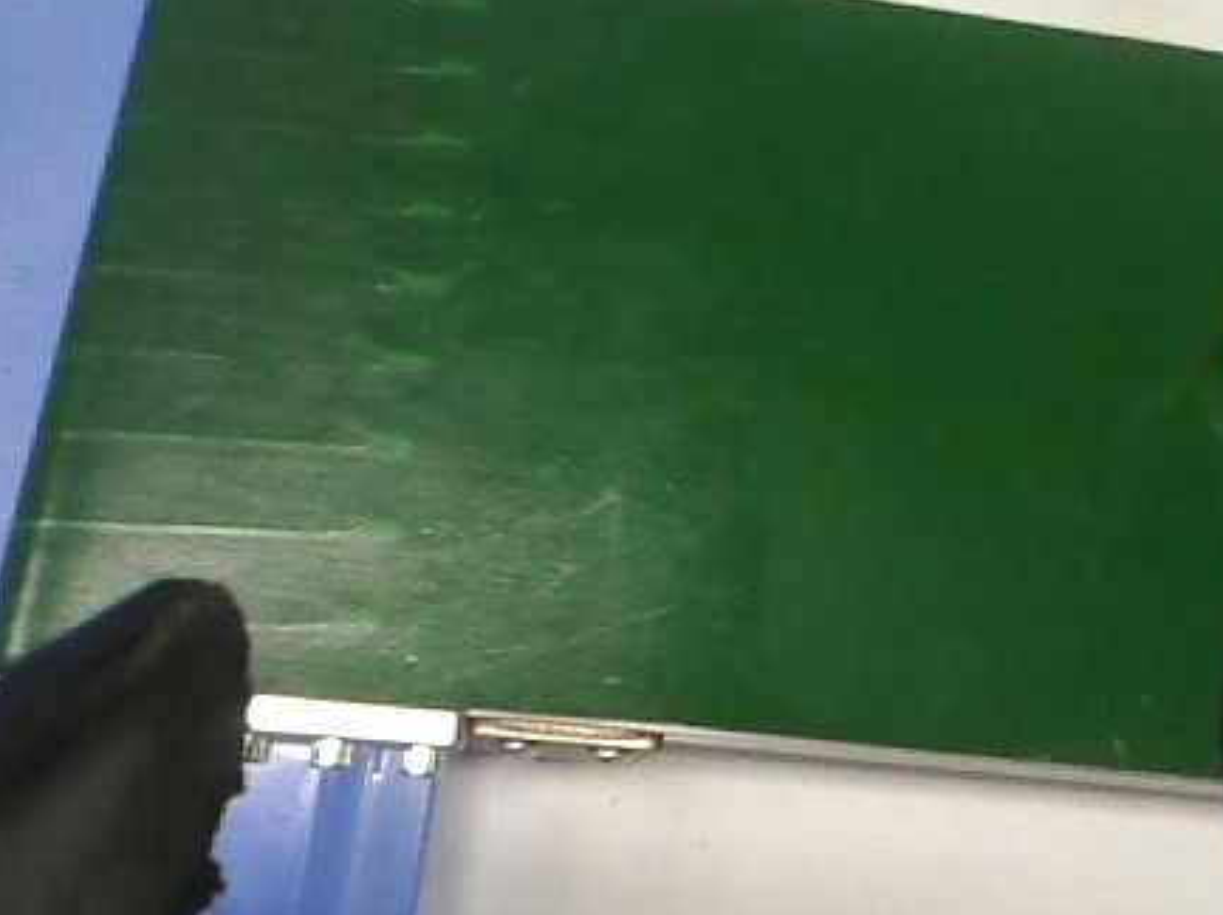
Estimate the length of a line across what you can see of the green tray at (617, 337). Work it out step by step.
Real size ≈ 14.6 cm
Edge pixels: (795, 735), (905, 9)
Apparent size = √((905 - 795)² + (735 - 9)²) = 734 px
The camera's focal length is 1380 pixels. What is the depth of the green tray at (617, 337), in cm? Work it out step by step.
Distance = focal length · real size / apparent size = 1380 · 14.6 / 734 = 27.4 cm
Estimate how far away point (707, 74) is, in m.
0.274
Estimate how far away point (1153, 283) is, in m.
0.277
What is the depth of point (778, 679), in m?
0.242
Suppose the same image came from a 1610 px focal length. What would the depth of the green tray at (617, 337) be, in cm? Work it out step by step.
Distance = focal length · real size / apparent size = 1610 · 14.6 / 734 = 32.0 cm
